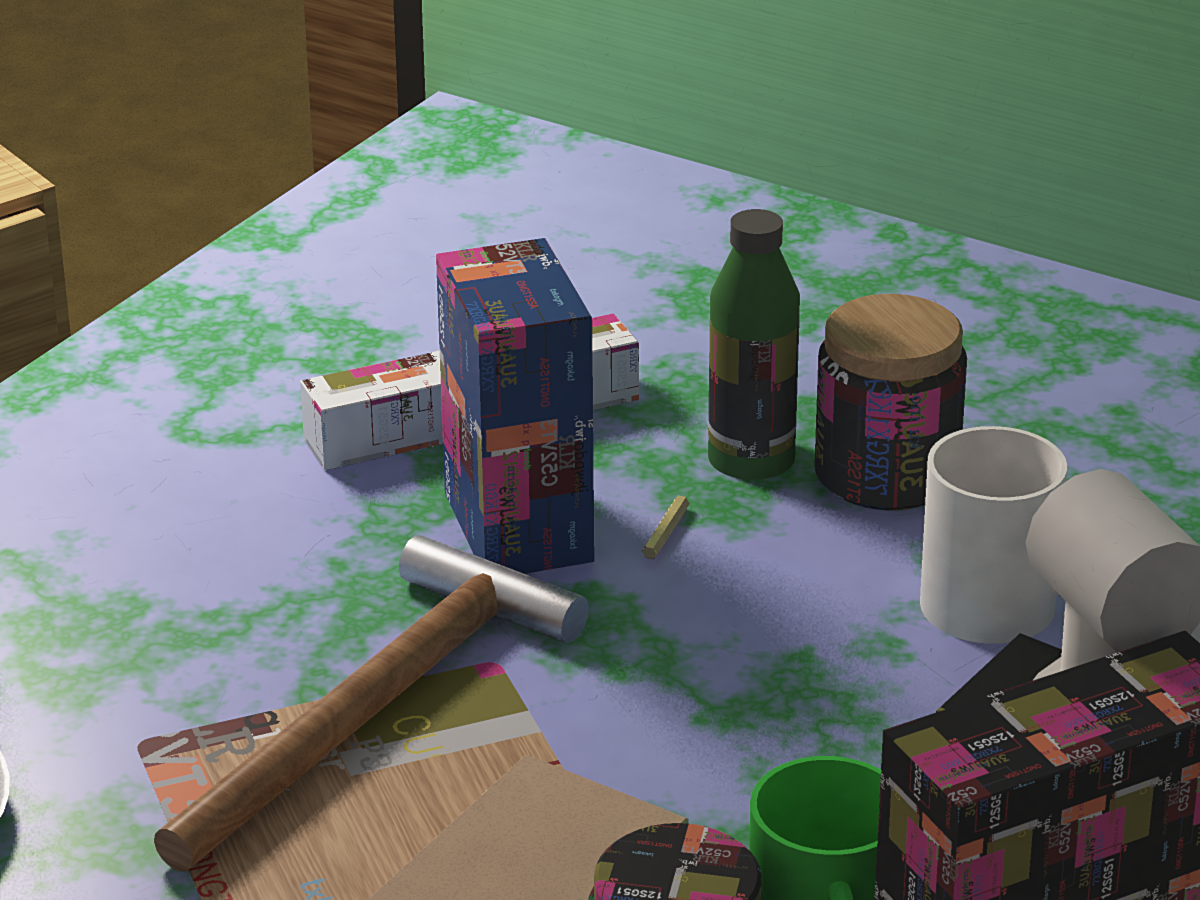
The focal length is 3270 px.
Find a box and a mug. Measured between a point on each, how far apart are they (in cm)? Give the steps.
Box: at (517, 405), depth: about 178.6 cm
Mug: at (986, 533), depth: about 175.0 cm
Gap across the image: about 26.1 cm
Depth gap = 178.6 - 175.0 = 3.6 cm
Straight-line distance = sqrt(gap across the image^2 + depth gap^2) = sqrt(26.1^2 + 3.6^2) = 26.3 cm
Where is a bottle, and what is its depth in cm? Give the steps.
Location: (753, 353)
Edge pixels: (750, 479), (757, 209)
Size in pixels = sqrt((757 - 750)^2 + (479 - 209)^2) = 270 px
Real size: about 16.5 cm
Depth = focal length * real size / size in pixels = 3270 * 16.5 / 270 = 199.8 cm
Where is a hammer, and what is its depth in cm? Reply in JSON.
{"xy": [374, 685], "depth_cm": 172.0}
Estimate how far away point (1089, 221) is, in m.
2.122
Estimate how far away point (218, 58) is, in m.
4.356
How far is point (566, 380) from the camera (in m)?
1.787
